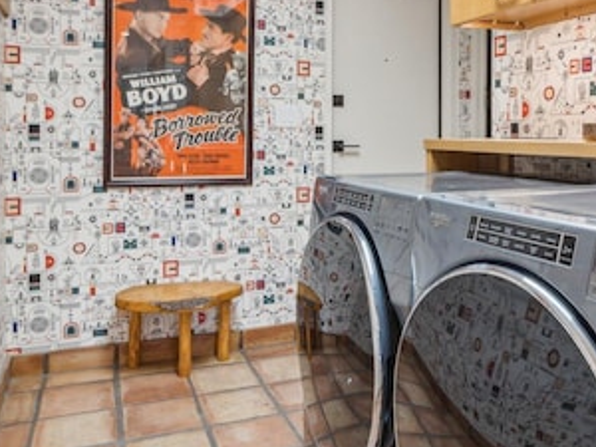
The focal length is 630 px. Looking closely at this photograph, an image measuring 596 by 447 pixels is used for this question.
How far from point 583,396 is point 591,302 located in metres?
0.12

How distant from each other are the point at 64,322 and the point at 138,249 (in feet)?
1.61

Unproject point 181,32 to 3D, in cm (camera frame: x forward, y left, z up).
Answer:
(331, 61, 102)

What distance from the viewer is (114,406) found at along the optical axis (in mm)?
2857

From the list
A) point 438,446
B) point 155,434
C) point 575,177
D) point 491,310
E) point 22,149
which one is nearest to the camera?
point 491,310

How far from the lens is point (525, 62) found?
2285mm

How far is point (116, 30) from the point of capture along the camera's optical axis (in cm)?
320

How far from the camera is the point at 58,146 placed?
126 inches

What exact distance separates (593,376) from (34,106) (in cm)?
298

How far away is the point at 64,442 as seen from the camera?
253 centimetres

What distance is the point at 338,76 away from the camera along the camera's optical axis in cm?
366

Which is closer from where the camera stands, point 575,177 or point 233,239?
point 575,177

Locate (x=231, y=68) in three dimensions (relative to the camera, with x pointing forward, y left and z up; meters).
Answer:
(3.40, 0.36, 0.86)

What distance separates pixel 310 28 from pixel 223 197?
1.09 m

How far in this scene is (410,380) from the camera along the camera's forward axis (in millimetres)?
1218

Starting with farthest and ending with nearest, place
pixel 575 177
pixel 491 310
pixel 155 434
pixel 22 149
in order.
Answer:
pixel 22 149 > pixel 155 434 > pixel 575 177 > pixel 491 310

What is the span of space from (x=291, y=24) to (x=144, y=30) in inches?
31.7

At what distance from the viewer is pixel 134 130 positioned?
3.29m

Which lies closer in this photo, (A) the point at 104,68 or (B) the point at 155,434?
(B) the point at 155,434

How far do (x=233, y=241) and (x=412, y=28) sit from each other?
1.71 metres

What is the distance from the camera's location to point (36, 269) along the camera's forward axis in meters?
3.24

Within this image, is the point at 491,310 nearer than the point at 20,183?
Yes

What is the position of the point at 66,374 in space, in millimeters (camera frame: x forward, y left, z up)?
(3267, 1117, -720)
